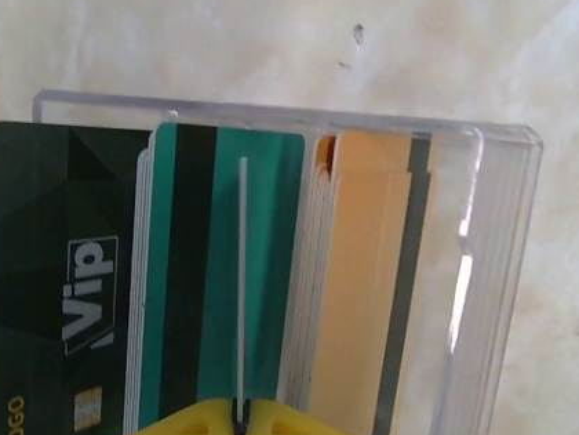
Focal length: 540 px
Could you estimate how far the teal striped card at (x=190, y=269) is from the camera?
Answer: About 123 mm from the camera.
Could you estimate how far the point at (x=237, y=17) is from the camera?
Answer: About 173 mm from the camera.
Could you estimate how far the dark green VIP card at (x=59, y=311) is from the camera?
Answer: About 128 mm from the camera.
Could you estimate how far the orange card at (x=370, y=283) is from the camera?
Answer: About 136 mm from the camera.
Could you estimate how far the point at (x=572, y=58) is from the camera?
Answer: About 151 mm from the camera.
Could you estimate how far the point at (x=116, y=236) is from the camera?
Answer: About 137 mm from the camera.
